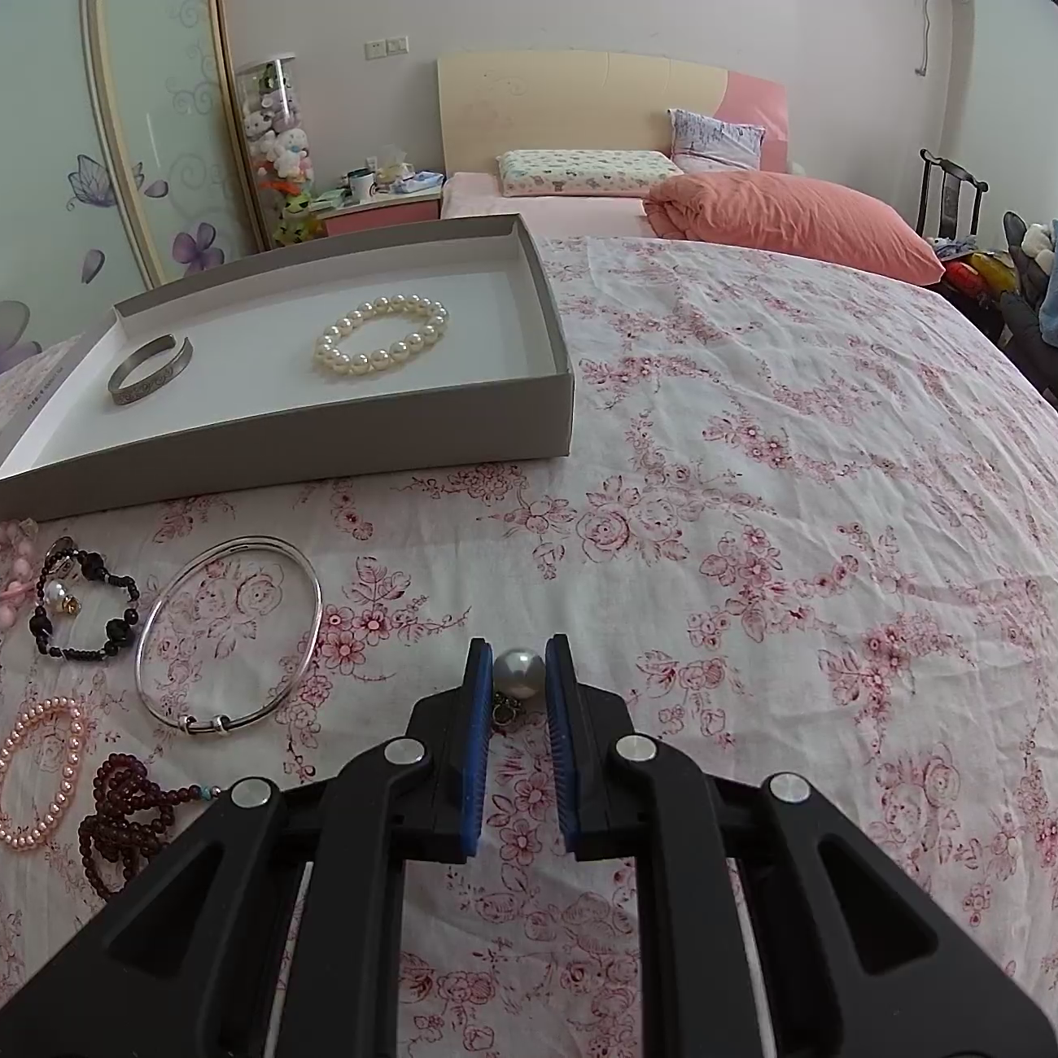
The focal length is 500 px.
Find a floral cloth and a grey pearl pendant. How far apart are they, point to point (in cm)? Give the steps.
Floral cloth: at (834, 553), depth ≈ 14.6 cm
Grey pearl pendant: at (518, 670), depth ≈ 11.7 cm
Gap across the image ≈ 11.0 cm
Depth gap = 14.6 − 11.7 = 2.9 cm
Total distance = √(gap across the image² + depth gap²) = √(11.0² + 2.9²) = 11.4 cm
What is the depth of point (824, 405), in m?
0.198
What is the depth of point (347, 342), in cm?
23.8
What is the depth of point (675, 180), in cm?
99.7
